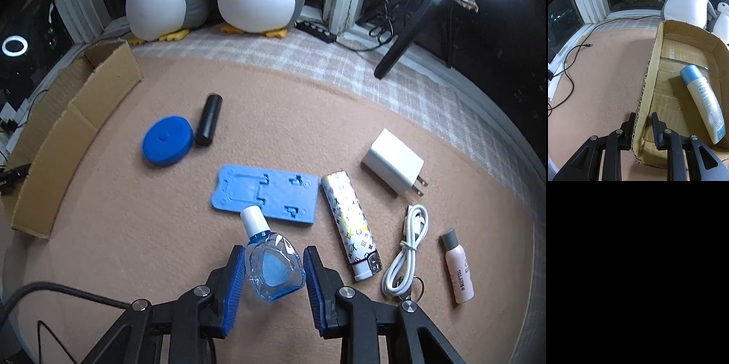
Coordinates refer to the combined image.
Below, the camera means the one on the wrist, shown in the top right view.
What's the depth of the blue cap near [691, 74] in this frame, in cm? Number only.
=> 11.9
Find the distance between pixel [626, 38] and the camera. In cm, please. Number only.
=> 21.4
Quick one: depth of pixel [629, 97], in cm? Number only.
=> 14.9
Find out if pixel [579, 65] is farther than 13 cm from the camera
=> yes
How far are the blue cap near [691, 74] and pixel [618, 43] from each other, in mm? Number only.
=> 199
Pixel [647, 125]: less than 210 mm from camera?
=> yes
